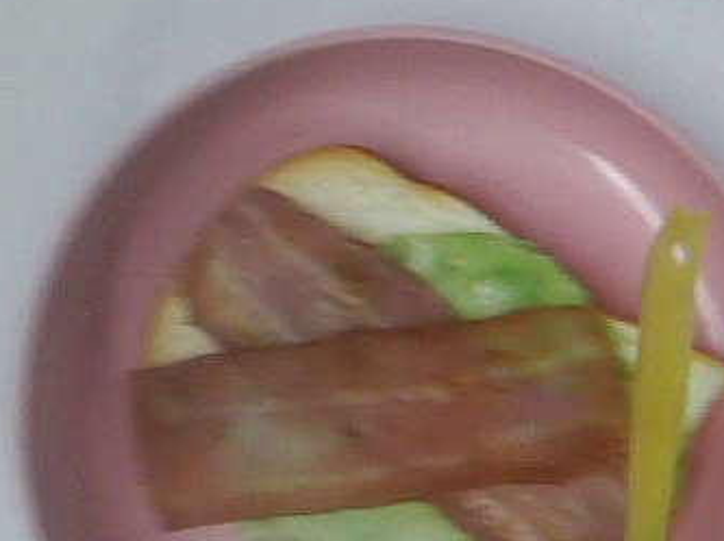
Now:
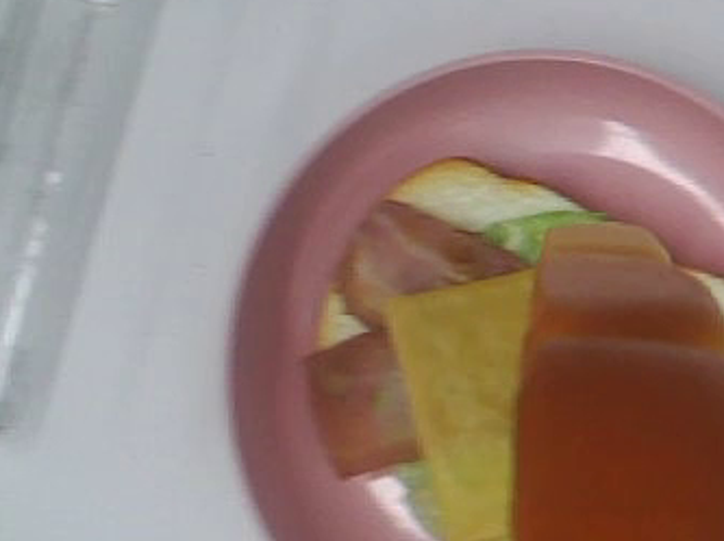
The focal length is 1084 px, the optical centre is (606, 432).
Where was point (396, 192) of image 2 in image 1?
[270, 178]
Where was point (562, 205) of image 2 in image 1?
[481, 224]
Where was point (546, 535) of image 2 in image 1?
moved
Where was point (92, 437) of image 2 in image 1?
out of view
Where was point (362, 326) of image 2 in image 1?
[212, 344]
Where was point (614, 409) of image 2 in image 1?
moved
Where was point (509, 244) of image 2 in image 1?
[414, 264]
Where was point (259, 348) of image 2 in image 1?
[68, 355]
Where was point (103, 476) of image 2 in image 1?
out of view
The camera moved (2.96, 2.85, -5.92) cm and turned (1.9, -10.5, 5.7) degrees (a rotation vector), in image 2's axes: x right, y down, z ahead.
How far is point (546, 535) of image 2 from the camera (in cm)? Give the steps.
Same point in image 1: it moved, so can't triangulate
Estimated depth ~ 7.7 cm
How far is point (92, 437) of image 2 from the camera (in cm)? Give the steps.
Same point in image 1: out of view, so can't triangulate
Estimated depth ~ 38.8 cm
